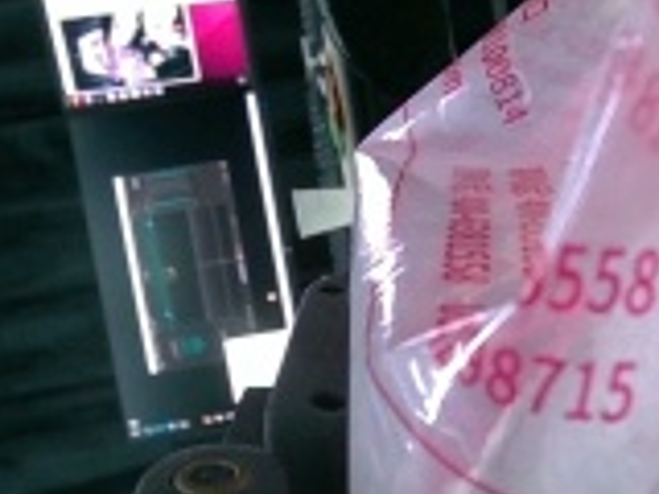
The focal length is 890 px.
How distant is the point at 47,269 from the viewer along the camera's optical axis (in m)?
2.165

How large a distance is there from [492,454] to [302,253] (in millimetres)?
1848

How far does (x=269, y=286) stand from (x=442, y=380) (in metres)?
1.870

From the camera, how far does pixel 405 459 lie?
0.229 feet

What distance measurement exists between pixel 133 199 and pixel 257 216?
0.262m

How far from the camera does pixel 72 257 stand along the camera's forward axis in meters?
2.159

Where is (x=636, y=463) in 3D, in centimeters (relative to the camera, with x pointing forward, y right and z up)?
(6.1, 2.2, -1.5)

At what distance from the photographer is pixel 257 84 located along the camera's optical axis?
193.0 centimetres

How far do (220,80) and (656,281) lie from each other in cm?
191.9

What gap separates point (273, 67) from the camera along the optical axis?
1929mm

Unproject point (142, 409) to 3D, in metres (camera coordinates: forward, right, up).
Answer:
(1.973, -0.401, -0.357)

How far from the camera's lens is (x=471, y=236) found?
7.4 cm

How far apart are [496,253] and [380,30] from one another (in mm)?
1291

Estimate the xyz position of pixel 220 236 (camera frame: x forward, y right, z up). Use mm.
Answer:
(1934, -223, 17)

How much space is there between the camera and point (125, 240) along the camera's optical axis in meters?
1.960

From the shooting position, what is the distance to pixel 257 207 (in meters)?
1.925

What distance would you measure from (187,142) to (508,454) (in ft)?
6.291

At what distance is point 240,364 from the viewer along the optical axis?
1939 mm
